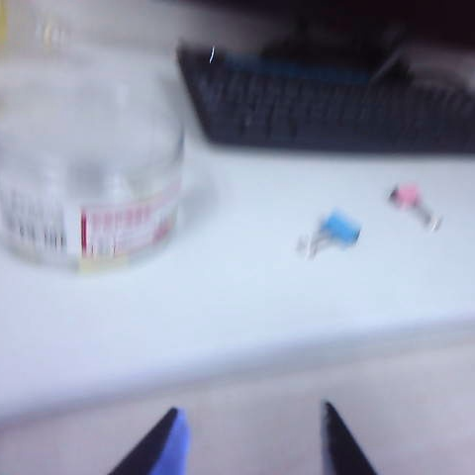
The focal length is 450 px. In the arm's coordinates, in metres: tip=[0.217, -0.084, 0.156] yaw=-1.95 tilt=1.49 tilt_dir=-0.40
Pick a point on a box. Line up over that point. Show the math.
Box: at (80, 167)
Spot straight below the gripper: below the image
Gap right in the image ≈ -0.086 m
Gap up in the image ≈ 0.126 m
Image right, in the arm's axes = (cos(yaw), sin(yaw)) = (cos(-1.95), sin(-1.95)) = (-0.370, -0.929)
Image up, in the arm's axes = (-sin(yaw), cos(yaw)) = (0.929, -0.370)
Move = gap right × image right + gap up × image up = -0.086 × (-0.370, -0.929) + 0.126 × (0.929, -0.370) = (0.149, 0.033) m
New position = tip + move = (0.217, -0.084) + (0.149, 0.033) = (0.366, -0.051) m
Length of the move = √(0.149² + 0.033²) = 0.153 m
Lined up before the move (within 0.02 m)? 0.153 ≥ 0.02, so no
